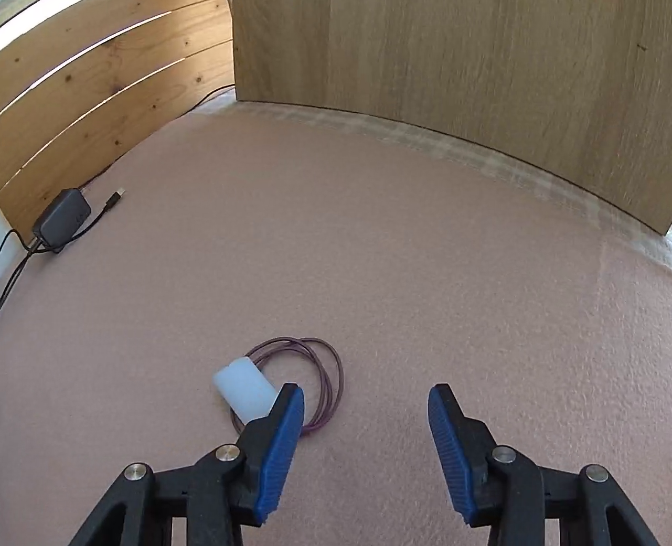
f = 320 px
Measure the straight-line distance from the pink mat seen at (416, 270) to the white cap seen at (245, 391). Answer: 11.8 cm.
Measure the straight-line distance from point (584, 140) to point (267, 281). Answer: 28.9 cm.
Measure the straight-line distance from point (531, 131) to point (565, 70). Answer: 7.4 cm.
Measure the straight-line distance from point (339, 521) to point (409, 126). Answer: 34.6 cm.
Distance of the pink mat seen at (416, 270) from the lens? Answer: 19.2 cm.
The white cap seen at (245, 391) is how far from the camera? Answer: 14.0 cm.
